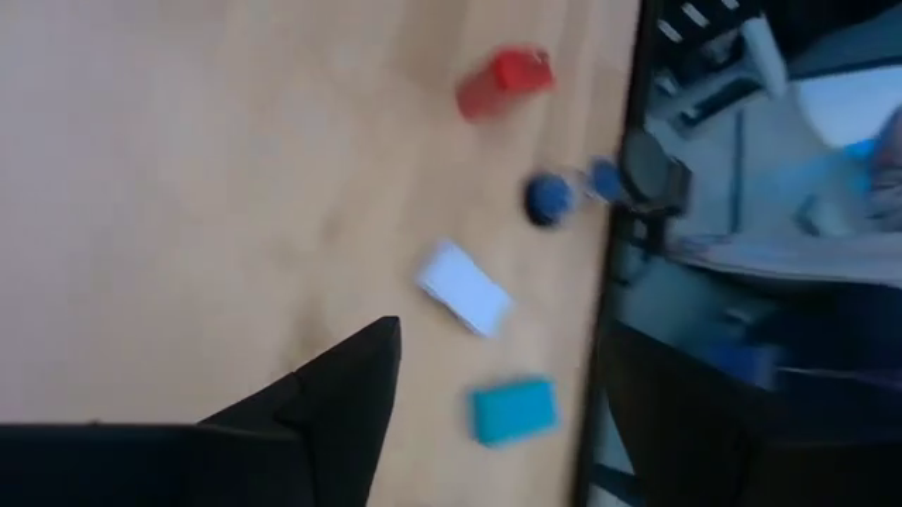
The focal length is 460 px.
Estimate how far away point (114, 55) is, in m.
0.231
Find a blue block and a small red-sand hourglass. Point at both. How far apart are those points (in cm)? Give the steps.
Blue block: pixel (515, 413), depth ≈ 31.1 cm
Small red-sand hourglass: pixel (515, 76), depth ≈ 30.1 cm
Difference in the image plane ≈ 22.6 cm
Depth difference = 31.1 − 30.1 = 1.0 cm
Total distance = √(difference in the image plane² + depth difference²) = √(22.6² + 1.0²) = 22.6 cm
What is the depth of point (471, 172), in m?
0.340
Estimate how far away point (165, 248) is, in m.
0.231
